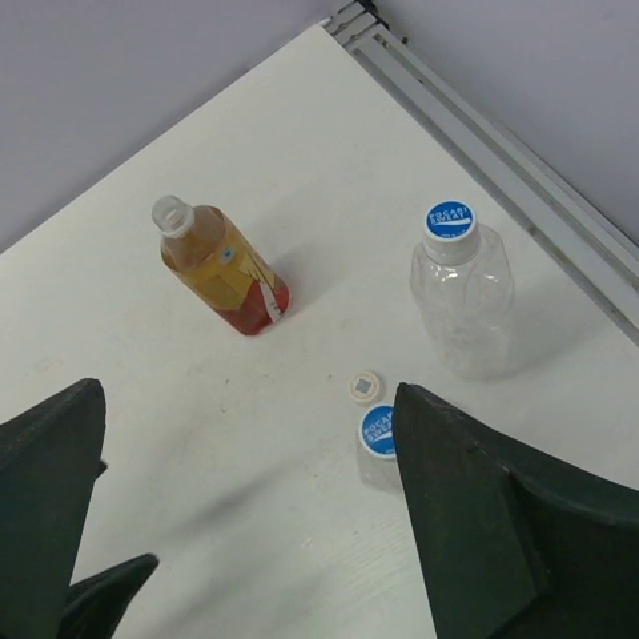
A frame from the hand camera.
In the camera image, which way does the gripper travel when it goes straight from the white cap at (x=451, y=240) over to the bottle at (x=213, y=260): left or right? left
With one ping from a sonar on the camera, would it pick up the echo off the white cap at (x=451, y=240) after the one off the bottle at (x=213, y=260)? no
To move the white cap at (x=451, y=240) to the centre of the picture, should it be slid right or left? left
Stretching a string straight from the camera to each, which of the white cap at (x=451, y=240) or the bottle at (x=213, y=260) needs less string? the white cap
Which way should a virtual pan shift the view, right or left, so that the bottle at (x=213, y=260) drifts toward the edge? right
